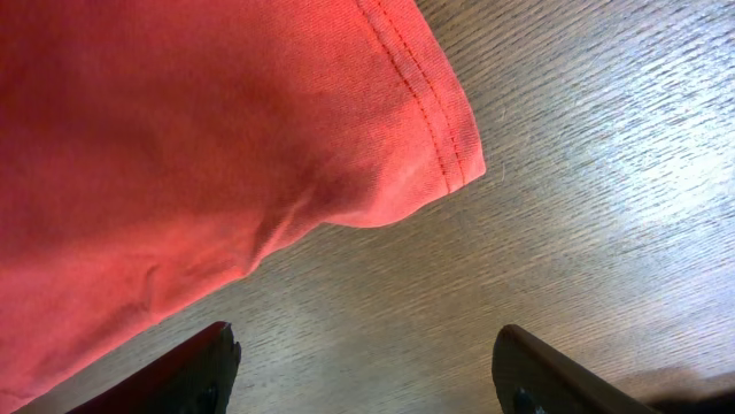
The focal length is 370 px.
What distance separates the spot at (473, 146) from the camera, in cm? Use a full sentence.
From where the picture was taken, the spot at (473, 146) is about 13.1 cm away.
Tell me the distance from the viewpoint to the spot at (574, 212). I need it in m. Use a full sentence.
The spot at (574, 212) is at a depth of 0.152 m.
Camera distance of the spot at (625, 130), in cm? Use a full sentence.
The spot at (625, 130) sits 13.5 cm from the camera.
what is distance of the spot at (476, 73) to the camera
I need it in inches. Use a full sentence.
Seen from the camera, the spot at (476, 73) lies at a depth of 5.1 in.
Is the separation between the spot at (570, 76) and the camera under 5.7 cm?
no
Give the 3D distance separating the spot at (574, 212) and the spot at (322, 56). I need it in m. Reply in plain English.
Straight-line distance, the spot at (574, 212) to the spot at (322, 56): 0.116 m.
